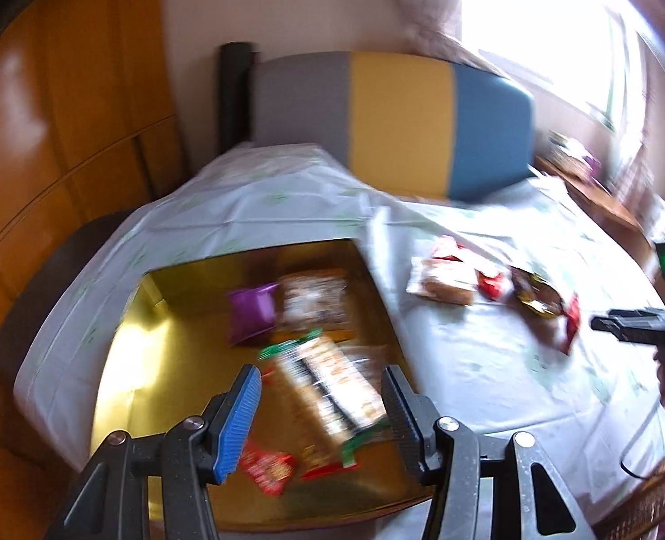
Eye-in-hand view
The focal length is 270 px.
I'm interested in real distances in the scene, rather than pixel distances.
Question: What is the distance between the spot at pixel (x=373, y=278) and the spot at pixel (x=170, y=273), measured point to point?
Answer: Somewhere around 24.2cm.

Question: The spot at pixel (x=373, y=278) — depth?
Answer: 26.6cm or so.

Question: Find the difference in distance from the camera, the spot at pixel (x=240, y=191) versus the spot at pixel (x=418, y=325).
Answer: Looks like 24.3cm.

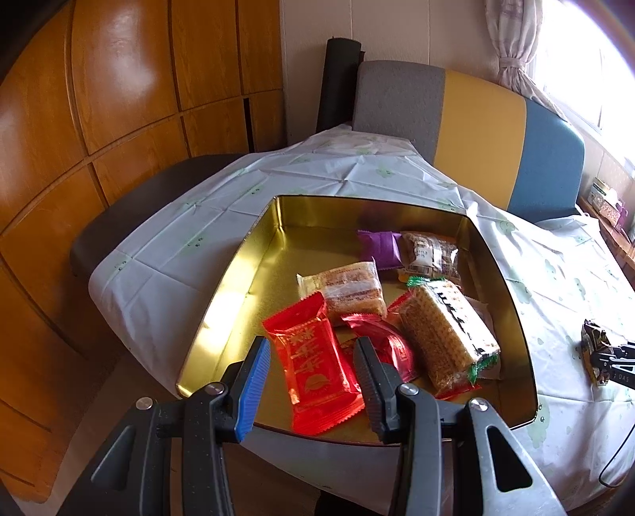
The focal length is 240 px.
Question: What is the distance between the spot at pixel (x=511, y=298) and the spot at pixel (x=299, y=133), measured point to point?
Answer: Somewhere around 146.6cm.

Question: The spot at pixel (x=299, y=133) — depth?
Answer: 130.8cm or so.

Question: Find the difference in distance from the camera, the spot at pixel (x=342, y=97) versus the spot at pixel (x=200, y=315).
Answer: Looks like 65.3cm.

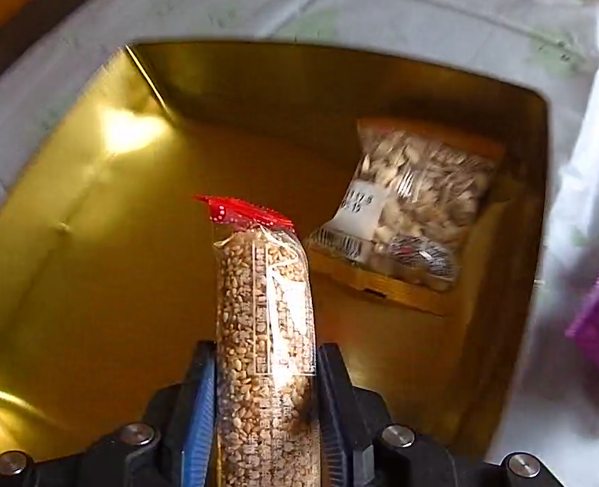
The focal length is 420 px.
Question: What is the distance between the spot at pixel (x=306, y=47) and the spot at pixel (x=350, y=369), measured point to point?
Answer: Somewhere around 16.9cm.

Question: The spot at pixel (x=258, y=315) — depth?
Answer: 10.5cm or so.

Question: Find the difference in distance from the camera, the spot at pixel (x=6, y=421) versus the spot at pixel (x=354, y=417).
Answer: Looks like 11.5cm.

